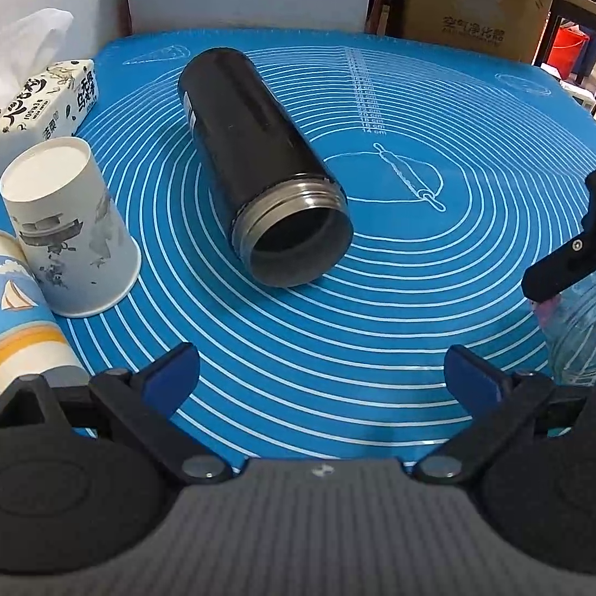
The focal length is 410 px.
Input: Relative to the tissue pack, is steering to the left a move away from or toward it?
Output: toward
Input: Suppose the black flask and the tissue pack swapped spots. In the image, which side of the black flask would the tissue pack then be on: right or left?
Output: right
